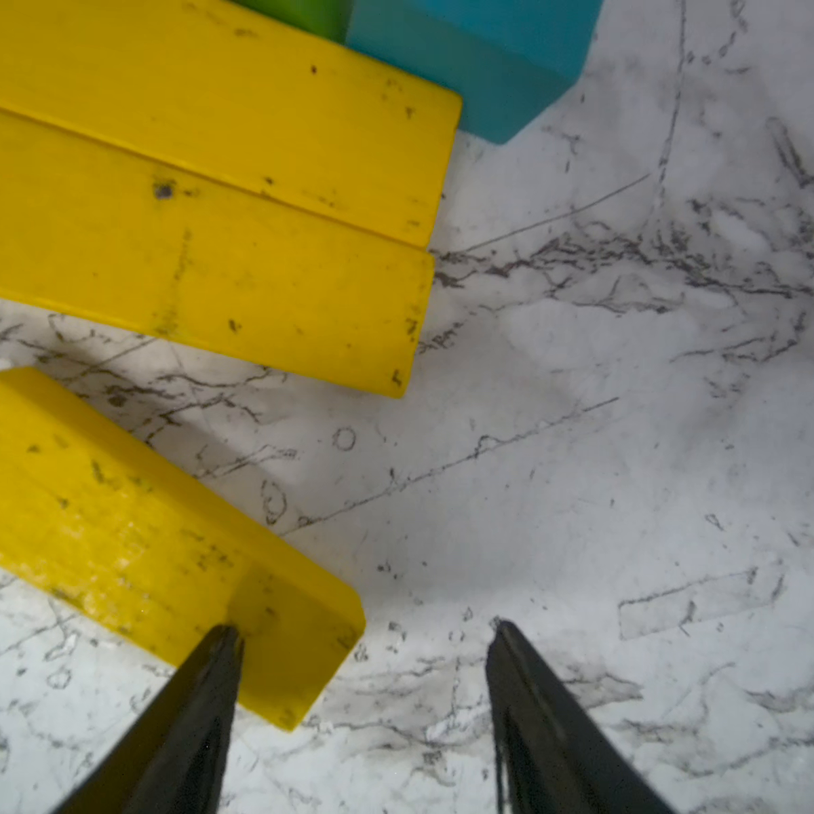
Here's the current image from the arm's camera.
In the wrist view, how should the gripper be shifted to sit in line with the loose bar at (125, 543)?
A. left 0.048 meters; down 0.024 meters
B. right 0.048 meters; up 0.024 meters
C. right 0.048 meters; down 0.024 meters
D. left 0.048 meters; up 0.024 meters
D
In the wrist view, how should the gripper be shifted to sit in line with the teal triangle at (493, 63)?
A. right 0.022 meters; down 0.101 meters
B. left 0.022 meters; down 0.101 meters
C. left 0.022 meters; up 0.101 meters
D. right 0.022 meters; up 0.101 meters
D
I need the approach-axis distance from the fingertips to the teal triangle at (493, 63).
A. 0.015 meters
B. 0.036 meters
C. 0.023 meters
B
